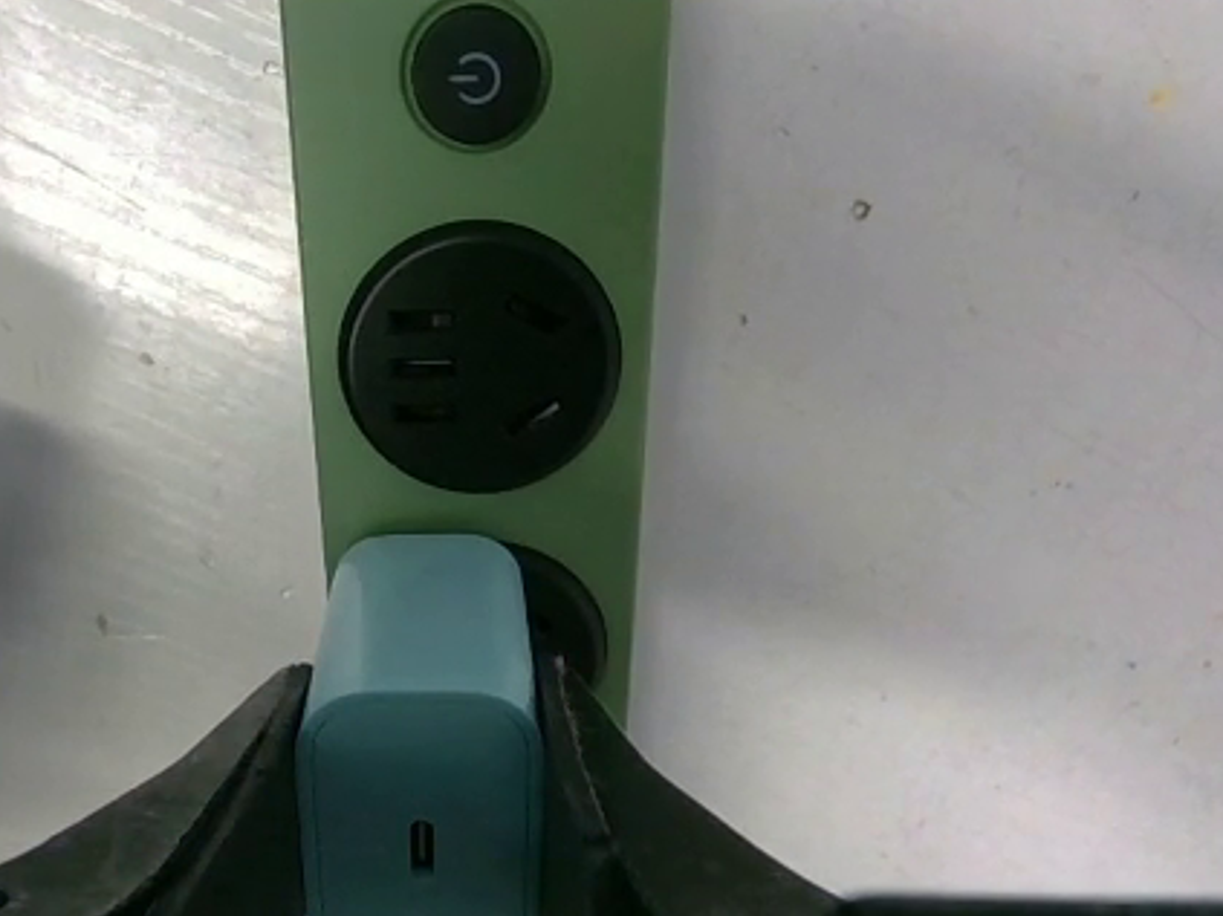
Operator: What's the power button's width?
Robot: 0.6 inches
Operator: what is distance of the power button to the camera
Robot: 5.0 inches
